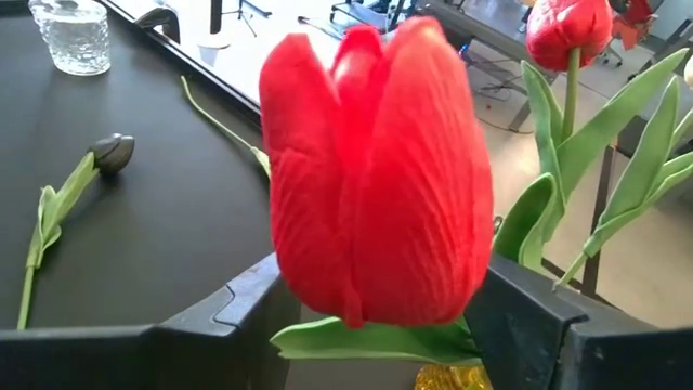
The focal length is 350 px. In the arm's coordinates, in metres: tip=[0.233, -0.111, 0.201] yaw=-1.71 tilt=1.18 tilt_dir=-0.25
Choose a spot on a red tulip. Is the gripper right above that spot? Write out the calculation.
Red tulip: pixel (374, 174)
Spot straight below the gripper: below the image
Offset right in the image ≈ -0.020 m
Offset up in the image ≈ -0.019 m (measured parallel to the ground, though from here the point appears above the landing spot)
Image right, in the arm's axes = (cos(yaw), sin(yaw)) = (cos(-1.71), sin(-1.71)) = (-0.139, -0.990)
Image up, in the arm's axes = (-sin(yaw), cos(yaw)) = (0.990, -0.139)
Move = offset right · image right + offset up · image up = -0.020 · (-0.139, -0.990) + (-0.019) · (0.990, -0.139) = (-0.016, 0.022) m
Target = tip + move = (0.233, -0.111) + (-0.016, 0.022) = (0.217, -0.089) m
Length of the move = √((-0.016)² + 0.022²) = 0.027 m
Lined up (within 0.02 m)? 0.027 ≥ 0.02, so no
